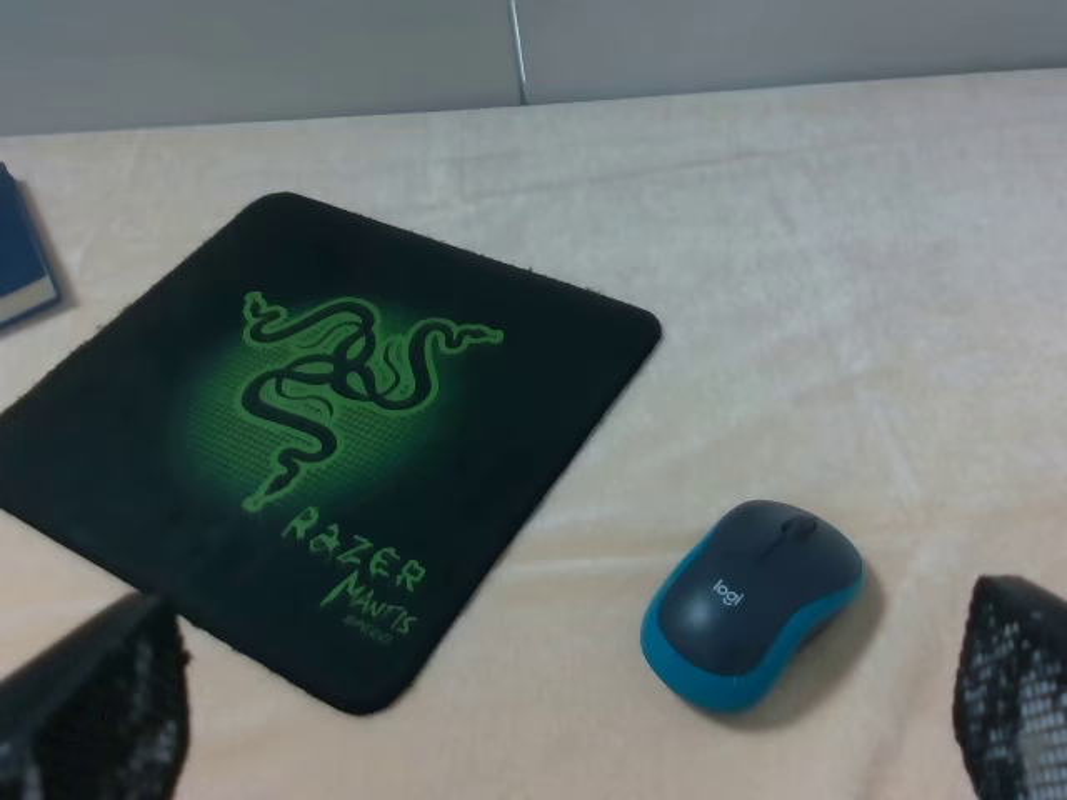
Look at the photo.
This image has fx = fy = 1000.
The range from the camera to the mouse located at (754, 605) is 36.6 cm.
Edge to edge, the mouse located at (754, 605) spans 5.2 cm.
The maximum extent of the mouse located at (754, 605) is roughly 9.0 cm.
